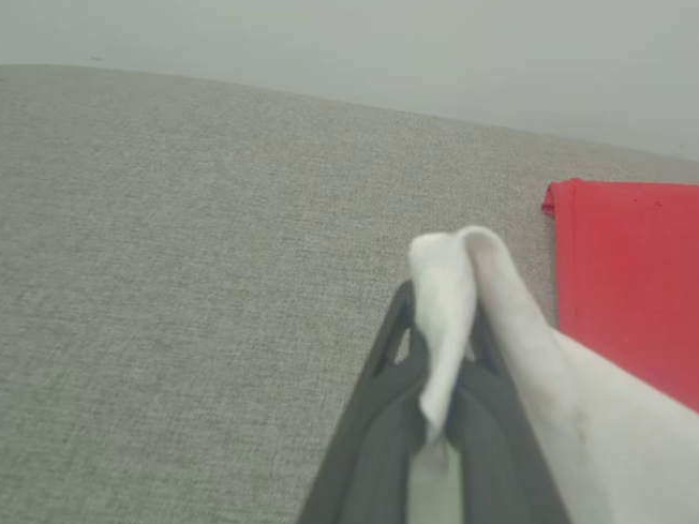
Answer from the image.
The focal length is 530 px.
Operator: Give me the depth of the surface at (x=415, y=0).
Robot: 49.1 cm
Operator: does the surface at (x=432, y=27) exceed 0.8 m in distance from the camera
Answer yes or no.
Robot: no
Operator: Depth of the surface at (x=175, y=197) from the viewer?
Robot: 26.6 cm
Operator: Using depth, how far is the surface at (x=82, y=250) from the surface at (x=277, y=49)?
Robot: 37.6 cm
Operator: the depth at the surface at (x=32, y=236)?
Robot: 24.1 cm
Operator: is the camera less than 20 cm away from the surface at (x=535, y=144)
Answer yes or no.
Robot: no
